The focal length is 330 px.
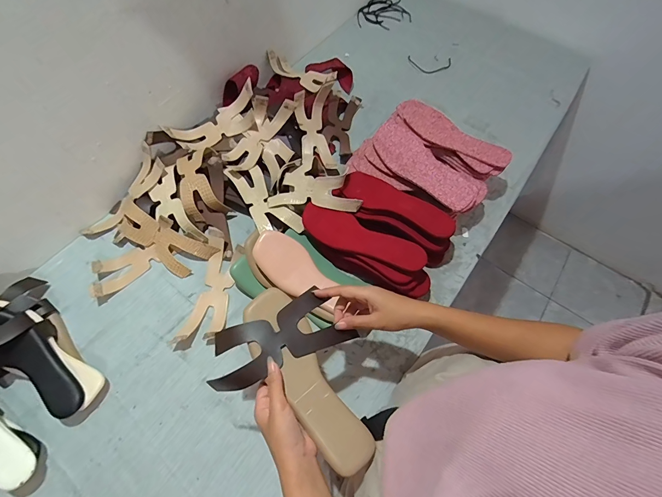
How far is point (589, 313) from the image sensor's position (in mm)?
1361

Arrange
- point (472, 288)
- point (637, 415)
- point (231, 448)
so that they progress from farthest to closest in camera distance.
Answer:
1. point (472, 288)
2. point (231, 448)
3. point (637, 415)

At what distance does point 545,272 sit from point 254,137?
1.400 metres

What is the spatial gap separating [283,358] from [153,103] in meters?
0.563

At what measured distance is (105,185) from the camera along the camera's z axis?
65.0cm

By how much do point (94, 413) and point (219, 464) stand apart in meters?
0.223

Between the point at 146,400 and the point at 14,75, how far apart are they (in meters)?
0.515

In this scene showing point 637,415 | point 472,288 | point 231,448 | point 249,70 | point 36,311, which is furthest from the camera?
point 472,288

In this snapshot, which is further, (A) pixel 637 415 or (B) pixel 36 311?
(B) pixel 36 311

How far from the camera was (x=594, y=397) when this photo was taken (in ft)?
0.638

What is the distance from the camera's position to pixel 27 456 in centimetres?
47.4

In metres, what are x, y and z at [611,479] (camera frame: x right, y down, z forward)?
(0.143, 0.117, 0.167)

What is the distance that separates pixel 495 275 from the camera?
146.8 cm

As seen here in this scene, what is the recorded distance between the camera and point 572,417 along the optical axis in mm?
195

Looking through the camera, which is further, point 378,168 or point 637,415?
point 378,168

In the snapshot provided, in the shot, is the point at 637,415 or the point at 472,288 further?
the point at 472,288

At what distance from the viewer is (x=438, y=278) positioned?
64.4 centimetres

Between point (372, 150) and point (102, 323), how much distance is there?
0.617 metres

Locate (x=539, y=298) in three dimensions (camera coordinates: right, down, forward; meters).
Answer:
(0.902, 0.214, 1.420)

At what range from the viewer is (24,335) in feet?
1.693

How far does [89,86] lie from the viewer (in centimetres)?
54.3

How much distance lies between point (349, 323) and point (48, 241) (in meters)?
0.605

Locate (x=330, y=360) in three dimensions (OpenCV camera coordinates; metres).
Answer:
(-0.001, 0.195, 0.572)
